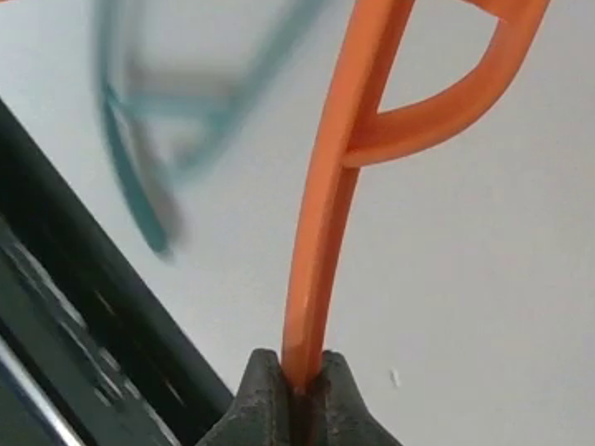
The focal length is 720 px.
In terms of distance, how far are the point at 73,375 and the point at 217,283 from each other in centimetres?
9.8

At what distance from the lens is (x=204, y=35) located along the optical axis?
1.024ft

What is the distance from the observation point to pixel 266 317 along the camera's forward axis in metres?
0.324

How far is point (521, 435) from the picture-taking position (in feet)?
0.968

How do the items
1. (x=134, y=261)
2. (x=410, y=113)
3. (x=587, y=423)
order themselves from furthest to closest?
(x=134, y=261), (x=587, y=423), (x=410, y=113)

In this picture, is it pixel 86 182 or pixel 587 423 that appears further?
pixel 86 182

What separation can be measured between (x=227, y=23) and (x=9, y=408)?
0.231m

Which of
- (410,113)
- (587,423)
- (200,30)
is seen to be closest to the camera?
(410,113)

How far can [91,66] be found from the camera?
0.332 m

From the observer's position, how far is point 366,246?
304 millimetres

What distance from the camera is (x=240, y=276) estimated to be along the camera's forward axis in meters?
0.325

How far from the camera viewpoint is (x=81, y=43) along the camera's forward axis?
13.07 inches

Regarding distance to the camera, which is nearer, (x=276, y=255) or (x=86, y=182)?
(x=276, y=255)

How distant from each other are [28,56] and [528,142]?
229 millimetres

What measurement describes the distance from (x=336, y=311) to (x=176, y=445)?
0.367 feet

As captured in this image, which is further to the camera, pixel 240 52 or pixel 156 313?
pixel 156 313

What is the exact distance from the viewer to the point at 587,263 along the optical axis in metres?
0.276

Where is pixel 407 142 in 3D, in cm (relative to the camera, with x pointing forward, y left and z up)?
(10.9, -1.7, 1.2)

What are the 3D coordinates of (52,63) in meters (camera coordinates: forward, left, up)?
(0.339, 0.114, 0.073)

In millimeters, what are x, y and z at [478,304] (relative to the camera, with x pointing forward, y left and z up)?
(292, -75, -34)

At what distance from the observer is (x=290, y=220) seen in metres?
0.313

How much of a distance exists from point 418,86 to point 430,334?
4.04 inches

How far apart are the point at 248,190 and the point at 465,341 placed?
0.114m
